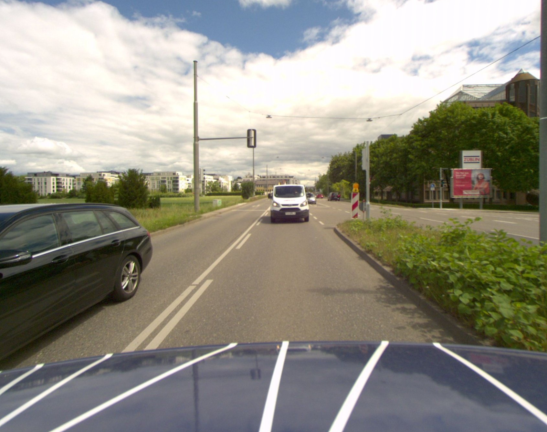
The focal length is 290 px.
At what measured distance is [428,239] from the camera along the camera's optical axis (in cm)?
722

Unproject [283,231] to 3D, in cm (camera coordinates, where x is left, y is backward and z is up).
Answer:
(-49, -1251, -62)

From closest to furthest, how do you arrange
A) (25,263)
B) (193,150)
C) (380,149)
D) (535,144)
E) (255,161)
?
1. (25,263)
2. (193,150)
3. (535,144)
4. (380,149)
5. (255,161)

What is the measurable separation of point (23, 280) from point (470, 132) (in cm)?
4228

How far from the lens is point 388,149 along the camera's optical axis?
157 ft

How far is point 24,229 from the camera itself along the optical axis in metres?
3.17

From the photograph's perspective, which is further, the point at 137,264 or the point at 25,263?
the point at 137,264

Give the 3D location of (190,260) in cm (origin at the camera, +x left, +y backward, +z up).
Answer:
(208, -772, -111)

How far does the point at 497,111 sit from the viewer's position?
107 feet

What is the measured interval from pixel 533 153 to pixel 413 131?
16945 millimetres

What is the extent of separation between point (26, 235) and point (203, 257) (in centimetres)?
502

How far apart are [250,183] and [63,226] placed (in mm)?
48945

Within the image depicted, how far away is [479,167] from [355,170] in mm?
33210

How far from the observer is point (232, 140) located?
2059cm

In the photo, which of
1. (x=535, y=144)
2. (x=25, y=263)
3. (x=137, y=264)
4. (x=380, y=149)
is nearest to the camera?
(x=25, y=263)

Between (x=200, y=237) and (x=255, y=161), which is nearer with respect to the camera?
(x=200, y=237)

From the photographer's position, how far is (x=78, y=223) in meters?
3.93

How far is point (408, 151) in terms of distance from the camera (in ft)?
141

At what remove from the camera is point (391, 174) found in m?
46.7

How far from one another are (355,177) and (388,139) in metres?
14.6

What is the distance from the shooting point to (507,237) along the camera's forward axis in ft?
32.5

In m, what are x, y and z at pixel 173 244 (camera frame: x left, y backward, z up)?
(3.32, -10.11, -0.92)

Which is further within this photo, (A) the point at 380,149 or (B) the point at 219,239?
(A) the point at 380,149
